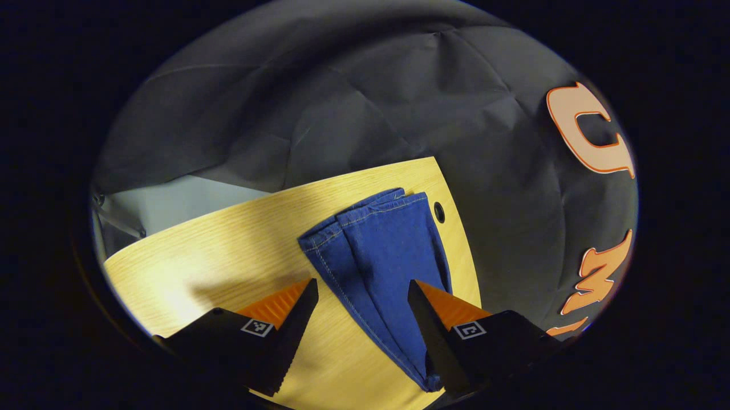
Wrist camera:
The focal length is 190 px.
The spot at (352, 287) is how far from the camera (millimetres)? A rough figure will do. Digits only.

194

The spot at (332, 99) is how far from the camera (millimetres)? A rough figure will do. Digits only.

399

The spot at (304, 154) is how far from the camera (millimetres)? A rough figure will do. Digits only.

561

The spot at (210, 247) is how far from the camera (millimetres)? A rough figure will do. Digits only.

112

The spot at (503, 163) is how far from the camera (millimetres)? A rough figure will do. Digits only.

361

